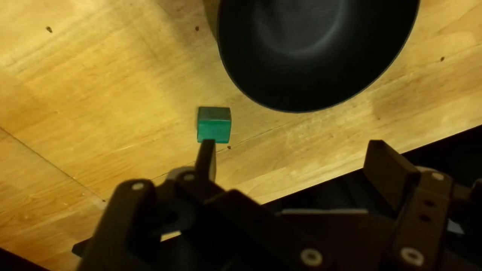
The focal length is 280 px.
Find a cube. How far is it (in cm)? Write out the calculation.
Location: (214, 124)
Endpoints: (197, 124), (231, 125)
Apparent size = sqrt((231 - 197)**2 + (125 - 124)**2) = 34 px
True size ~ 4.2 cm
Depth = focal length * true size / apparent size = 280 * 4.2 / 34 = 34.6 cm
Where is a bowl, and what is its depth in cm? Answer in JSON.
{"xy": [316, 75], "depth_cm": 30.9}
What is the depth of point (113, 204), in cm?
9.3
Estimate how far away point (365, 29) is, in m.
0.288
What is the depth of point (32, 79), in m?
0.305
